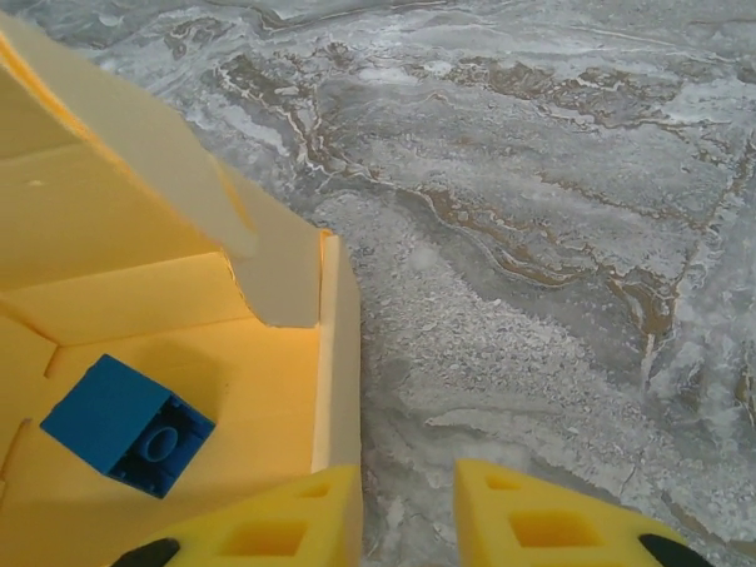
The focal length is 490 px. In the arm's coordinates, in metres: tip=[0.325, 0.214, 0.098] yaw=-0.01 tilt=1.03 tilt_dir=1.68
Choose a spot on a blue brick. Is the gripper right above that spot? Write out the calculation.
Blue brick: at (127, 427)
Where the gripper would land: (456, 540)
Error right in the image ≈ -0.097 m
Error up in the image ≈ 0.031 m
Image right, in the arm's axes = (cos(yaw), sin(yaw)) = (cos(-0.01), sin(-0.01)) = (1.000, -0.010)
Image up, in the arm's axes = (-sin(yaw), cos(yaw)) = (0.010, 1.000)
Move = error right × image right + error up × image up = -0.097 × (1.000, -0.010) + 0.031 × (0.010, 1.000) = (-0.097, 0.032) m
Target = tip + move = (0.325, 0.214) + (-0.097, 0.032) = (0.228, 0.246) m
Length of the move = √((-0.097)² + 0.032²) = 0.102 m
Lined up (within 0.02 m)? 0.102 ≥ 0.02, so no
